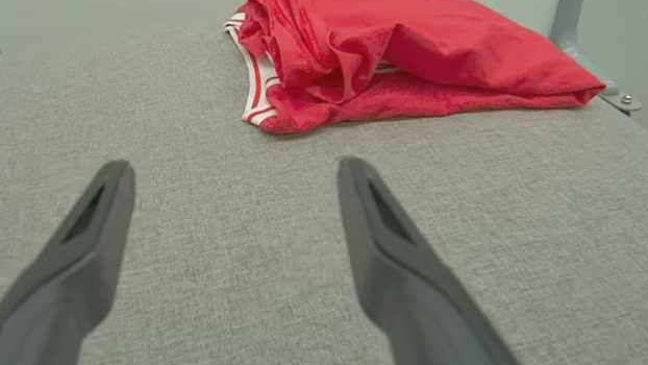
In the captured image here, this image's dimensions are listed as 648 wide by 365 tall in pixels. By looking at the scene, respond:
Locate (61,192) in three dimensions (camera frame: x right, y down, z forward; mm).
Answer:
(-141, 7, 261)

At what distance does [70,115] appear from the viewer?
0.317 m

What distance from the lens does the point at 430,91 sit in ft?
1.086

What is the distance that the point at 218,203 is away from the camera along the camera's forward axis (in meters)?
0.262

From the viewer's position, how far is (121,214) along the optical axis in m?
0.091

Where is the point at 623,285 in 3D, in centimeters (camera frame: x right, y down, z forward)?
(12.3, 4.2, 24.6)

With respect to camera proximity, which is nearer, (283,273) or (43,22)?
(283,273)

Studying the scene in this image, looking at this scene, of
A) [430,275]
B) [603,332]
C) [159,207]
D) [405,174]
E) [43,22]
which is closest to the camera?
[430,275]

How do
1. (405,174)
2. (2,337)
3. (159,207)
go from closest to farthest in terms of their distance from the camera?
(2,337)
(159,207)
(405,174)

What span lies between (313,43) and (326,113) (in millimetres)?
54

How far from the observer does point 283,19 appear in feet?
1.165

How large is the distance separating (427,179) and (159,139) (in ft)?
0.501

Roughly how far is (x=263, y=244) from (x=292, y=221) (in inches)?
0.80

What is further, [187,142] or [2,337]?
[187,142]

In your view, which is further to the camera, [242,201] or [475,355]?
[242,201]

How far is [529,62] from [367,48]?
11.2 centimetres

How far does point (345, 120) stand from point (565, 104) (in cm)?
14.0

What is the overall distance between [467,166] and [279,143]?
0.101m

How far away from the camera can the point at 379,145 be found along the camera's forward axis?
0.304 metres

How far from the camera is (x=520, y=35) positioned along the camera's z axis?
0.371m

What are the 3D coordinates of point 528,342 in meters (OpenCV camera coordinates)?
(0.077, 0.061, 0.222)

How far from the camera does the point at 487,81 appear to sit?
0.331 metres

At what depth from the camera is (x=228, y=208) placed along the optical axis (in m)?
0.260
